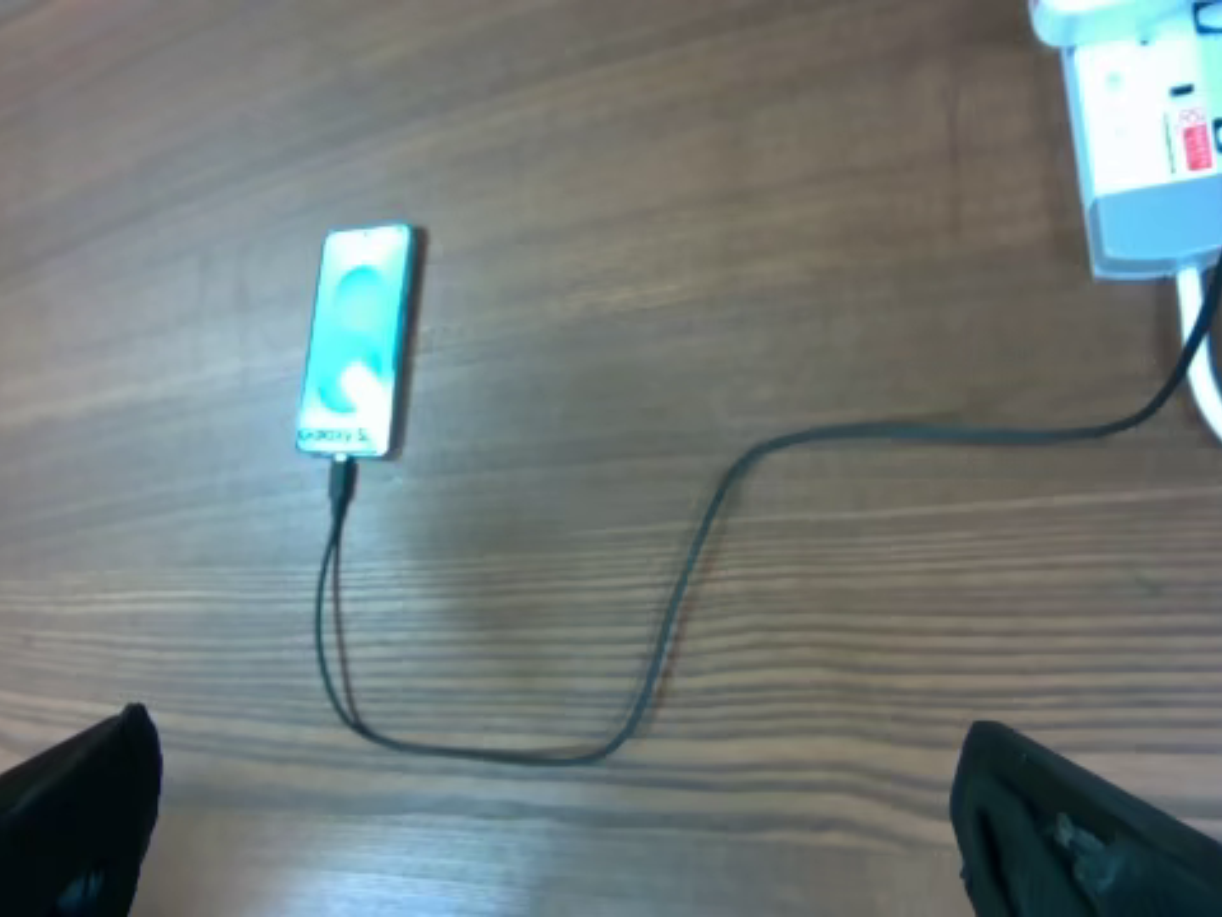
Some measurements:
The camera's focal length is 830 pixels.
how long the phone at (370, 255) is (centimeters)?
14 centimetres
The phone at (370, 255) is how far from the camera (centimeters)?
52 centimetres
